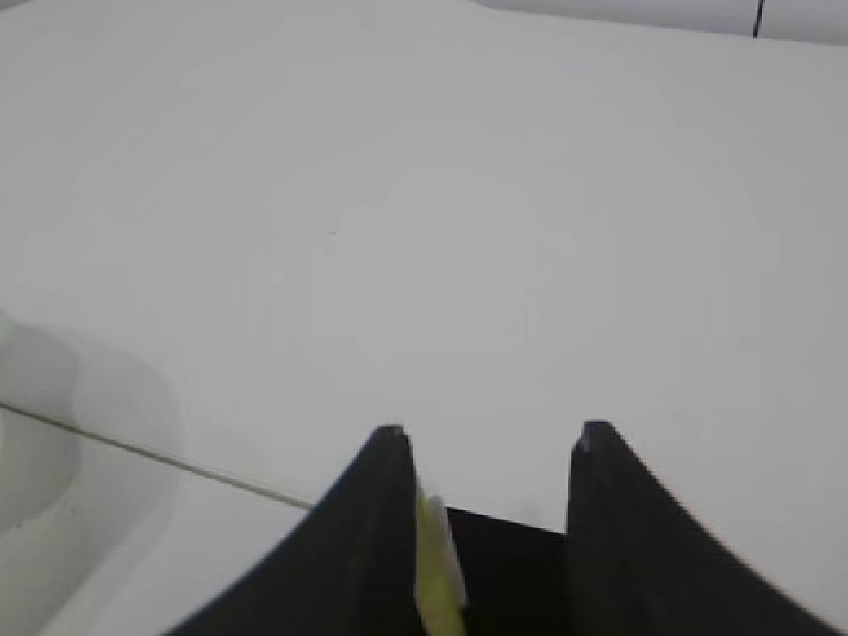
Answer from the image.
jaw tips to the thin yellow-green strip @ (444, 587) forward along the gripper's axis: 2.6 centimetres
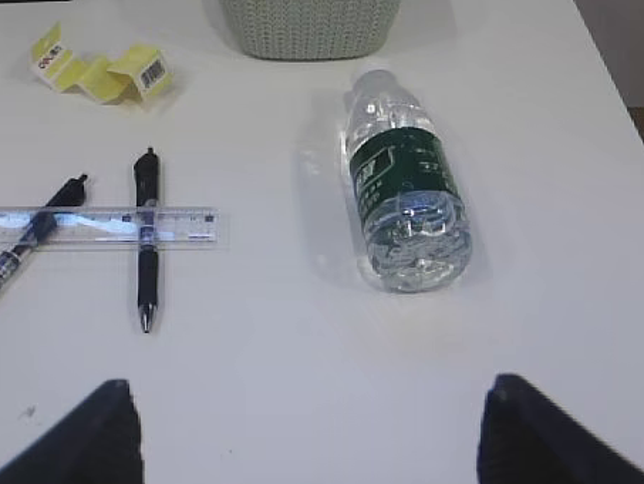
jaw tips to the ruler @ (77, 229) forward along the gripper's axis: 30.1 centimetres
